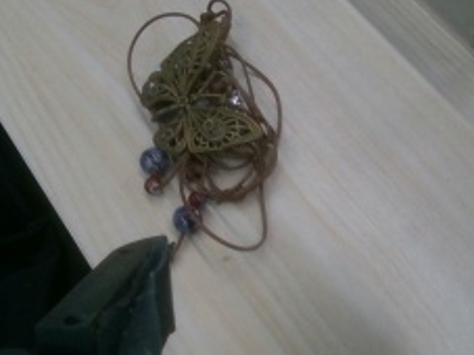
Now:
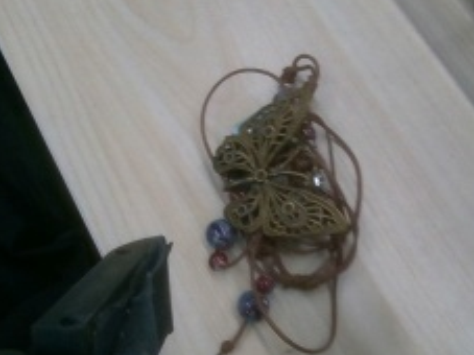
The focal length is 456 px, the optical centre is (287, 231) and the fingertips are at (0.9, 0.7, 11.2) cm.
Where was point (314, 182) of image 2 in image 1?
[231, 102]
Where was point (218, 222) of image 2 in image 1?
[149, 150]
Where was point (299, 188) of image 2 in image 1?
[217, 106]
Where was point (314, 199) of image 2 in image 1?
[230, 113]
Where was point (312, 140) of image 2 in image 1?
[227, 69]
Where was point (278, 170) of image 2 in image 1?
[198, 94]
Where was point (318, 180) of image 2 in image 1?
[235, 101]
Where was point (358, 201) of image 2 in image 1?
[278, 122]
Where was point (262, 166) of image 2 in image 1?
[183, 93]
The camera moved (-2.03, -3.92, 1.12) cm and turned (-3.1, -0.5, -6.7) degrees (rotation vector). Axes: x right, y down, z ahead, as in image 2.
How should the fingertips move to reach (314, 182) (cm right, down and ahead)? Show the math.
Match in image 1: (231, 102)
Lens distortion: small
With the camera's turn undone = (231, 102) rotated by (3.1, 0.5, 6.7) degrees = (251, 70)
Shift in y = 70 - 182 = -112 px
Pixels from centre = 70 - 231 = -161 px
Depth = (focal length × move down - pixels from centre × move ahead) / shift = (456 × (-3.92) - (-161) × 1.12) / (-112) = (-1787.52 - (-180.32)) / (-112) = -1607.2 / (-112) = 14.3 cm
Right of the camera = (x - centre x) × depth / focal length = (314 - 287) × 14.3 / 456 = 0.8 cm
Down from the camera = (y - centre y) × depth / focal length = (182 - 231) × 14.3 / 456 = -1.5 cm
From the fingertips = (right, down, depth) - fingertips = (0.8, -1.5, 14.3) - (0.9, 0.7, 11.2) = (-0.1, -2.2, 3.1) cm
Would the fingertips close on that exact spot? no
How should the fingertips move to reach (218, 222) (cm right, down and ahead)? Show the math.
Match in image 1: (149, 150)
Lens distortion: small
With the camera's turn undone = (149, 150) rotated by (3.1, 0.5, 6.7) degrees = (164, 109)
Shift in y = 109 - 222 = -113 px
Pixels from centre = 109 - 231 = -122 px
Depth = (focal length × move down - pixels from centre × move ahead) / shift = (456 × (-3.92) - (-122) × 1.12) / (-113) = (-1787.52 - (-136.64)) / (-113) = -1650.88 / (-113) = 14.6 cm
Right of the camera = (x - centre x) × depth / focal length = (218 - 287) × 14.6 / 456 = -2.2 cm
Down from the camera = (y - centre y) × depth / focal length = (222 - 231) × 14.6 / 456 = -0.3 cm
From the fingertips = (right, down, depth) - fingertips = (-2.2, -0.3, 14.6) - (0.9, 0.7, 11.2) = (-3.1, -1.0, 3.4) cm
Would the fingertips close on that exact spot? no
